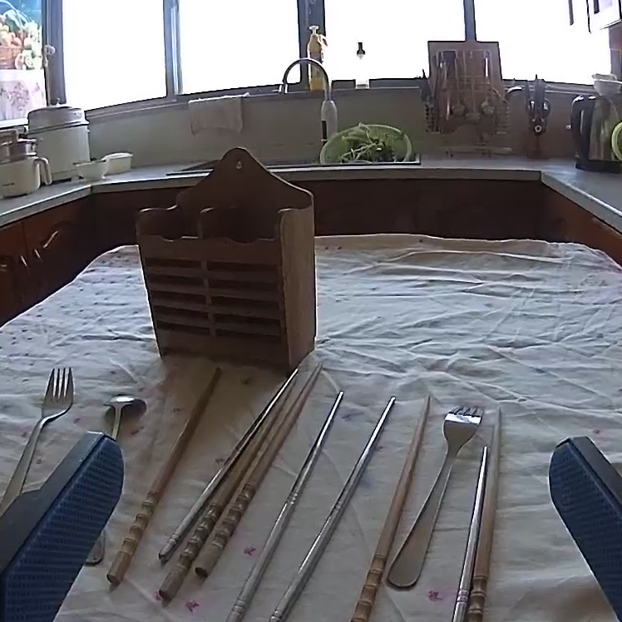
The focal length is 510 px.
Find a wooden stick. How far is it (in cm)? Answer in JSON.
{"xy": [362, 613], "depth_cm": 20.2}
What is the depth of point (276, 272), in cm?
40.5
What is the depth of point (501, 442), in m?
0.32
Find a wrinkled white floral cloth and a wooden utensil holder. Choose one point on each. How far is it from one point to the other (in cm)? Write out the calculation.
Wrinkled white floral cloth: pixel (546, 332), depth ≈ 47.9 cm
Wooden utensil holder: pixel (228, 260), depth ≈ 41.4 cm
Offset across the image ≈ 30.6 cm
Depth offset = 47.9 − 41.4 = 6.5 cm
Distance = √(offset across the image² + depth offset²) = √(30.6² + 6.5²) = 31.3 cm
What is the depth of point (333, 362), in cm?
44.9
